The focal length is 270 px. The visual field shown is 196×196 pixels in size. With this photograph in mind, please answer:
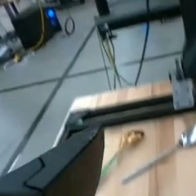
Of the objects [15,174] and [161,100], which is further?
[161,100]

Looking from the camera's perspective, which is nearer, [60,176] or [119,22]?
[60,176]

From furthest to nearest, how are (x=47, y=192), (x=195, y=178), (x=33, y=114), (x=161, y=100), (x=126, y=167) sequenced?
(x=33, y=114) > (x=161, y=100) > (x=126, y=167) > (x=195, y=178) > (x=47, y=192)

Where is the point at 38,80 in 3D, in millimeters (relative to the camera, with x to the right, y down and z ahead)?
(-761, -238, 3734)

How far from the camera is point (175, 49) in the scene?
3.096 m

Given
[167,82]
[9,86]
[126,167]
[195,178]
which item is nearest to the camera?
[195,178]

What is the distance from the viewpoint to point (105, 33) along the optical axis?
115.4 cm

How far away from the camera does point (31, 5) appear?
5261 millimetres

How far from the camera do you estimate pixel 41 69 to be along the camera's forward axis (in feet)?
13.396

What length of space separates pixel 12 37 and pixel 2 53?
2.333 ft

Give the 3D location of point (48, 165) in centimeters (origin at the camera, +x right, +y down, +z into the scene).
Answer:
(-1.2, 1.8, 7.4)

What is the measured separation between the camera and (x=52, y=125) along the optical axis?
2.643 meters

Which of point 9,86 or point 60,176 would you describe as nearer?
point 60,176

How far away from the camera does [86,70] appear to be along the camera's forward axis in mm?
3480

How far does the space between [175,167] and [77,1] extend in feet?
20.919

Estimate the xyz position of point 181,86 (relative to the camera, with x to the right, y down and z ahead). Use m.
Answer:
(0.230, -0.032, 0.701)

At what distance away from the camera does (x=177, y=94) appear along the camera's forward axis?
0.677 meters

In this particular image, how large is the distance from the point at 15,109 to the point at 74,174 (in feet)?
10.738

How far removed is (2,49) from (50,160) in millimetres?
5404

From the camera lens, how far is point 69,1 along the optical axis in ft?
20.614

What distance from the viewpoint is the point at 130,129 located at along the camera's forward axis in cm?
66.1

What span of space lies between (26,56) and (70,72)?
1607 mm

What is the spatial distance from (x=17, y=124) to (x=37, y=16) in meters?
2.802
